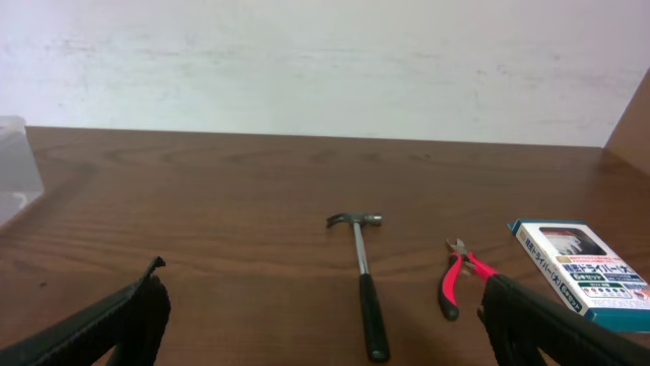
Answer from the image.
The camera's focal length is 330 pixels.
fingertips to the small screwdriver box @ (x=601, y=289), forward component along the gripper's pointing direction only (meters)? 0.157 m or so.
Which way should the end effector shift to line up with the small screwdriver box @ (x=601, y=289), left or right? For the small screwdriver box @ (x=601, y=289), it's right.
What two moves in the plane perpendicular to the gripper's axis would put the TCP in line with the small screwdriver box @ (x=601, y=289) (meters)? Move 0.251 m right and 0.139 m down.
